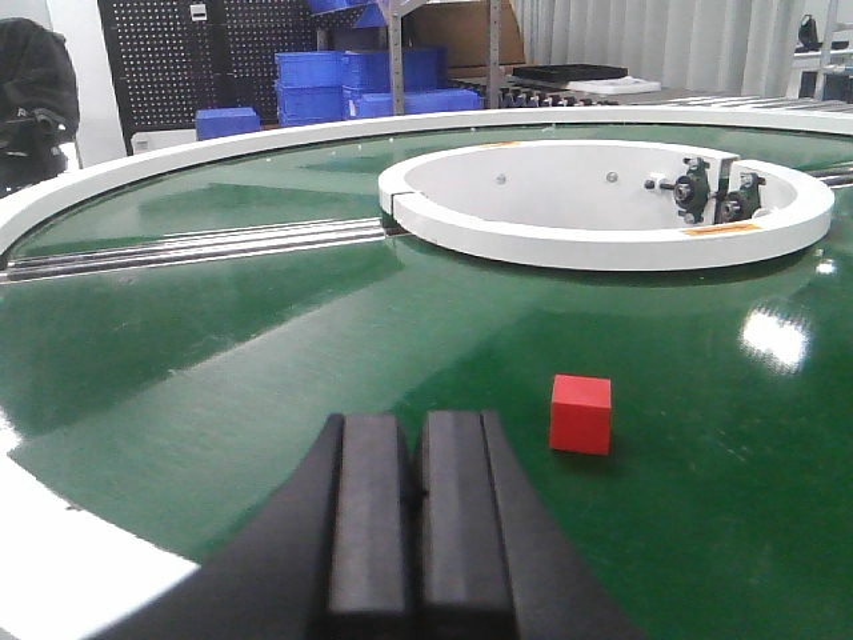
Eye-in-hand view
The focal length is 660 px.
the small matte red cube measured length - 4.7 centimeters
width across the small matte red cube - 3.3 centimeters
